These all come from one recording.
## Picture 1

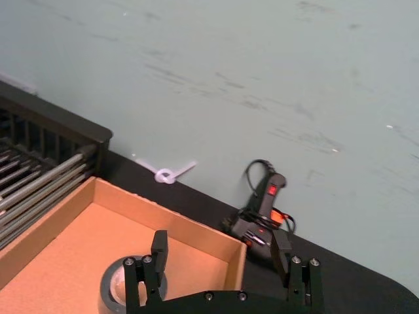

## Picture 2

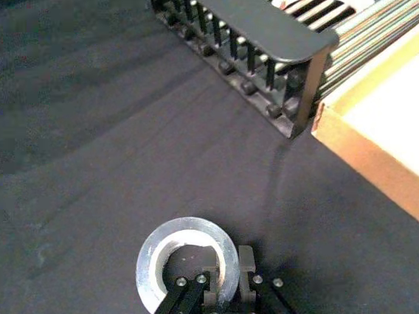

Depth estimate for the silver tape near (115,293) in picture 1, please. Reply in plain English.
Roughly 22.1 cm.
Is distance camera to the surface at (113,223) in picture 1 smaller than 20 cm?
no
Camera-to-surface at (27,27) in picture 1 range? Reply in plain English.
37.2 cm from the camera.
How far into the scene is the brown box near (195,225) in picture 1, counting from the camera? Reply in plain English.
I'd estimate 30.2 cm.
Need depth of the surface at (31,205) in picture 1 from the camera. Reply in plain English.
That's 22.8 cm.
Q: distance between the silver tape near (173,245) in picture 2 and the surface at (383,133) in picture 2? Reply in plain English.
Looks like 17.3 cm.
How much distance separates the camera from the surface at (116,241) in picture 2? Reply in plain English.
Close to 20.3 cm.
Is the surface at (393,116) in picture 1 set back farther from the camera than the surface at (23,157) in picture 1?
no
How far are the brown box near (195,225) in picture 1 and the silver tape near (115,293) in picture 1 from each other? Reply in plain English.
Close to 11.0 cm.
